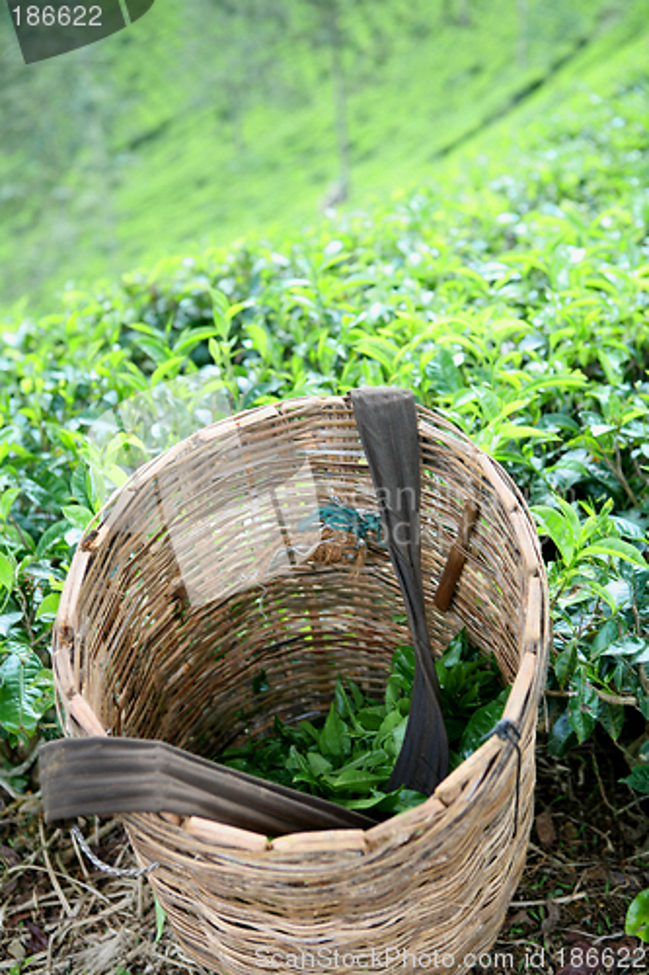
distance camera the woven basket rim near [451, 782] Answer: 31.7 inches
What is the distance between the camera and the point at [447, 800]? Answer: 31.6 inches
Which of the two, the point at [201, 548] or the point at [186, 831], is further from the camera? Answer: the point at [201, 548]
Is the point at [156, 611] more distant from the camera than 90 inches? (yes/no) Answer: no
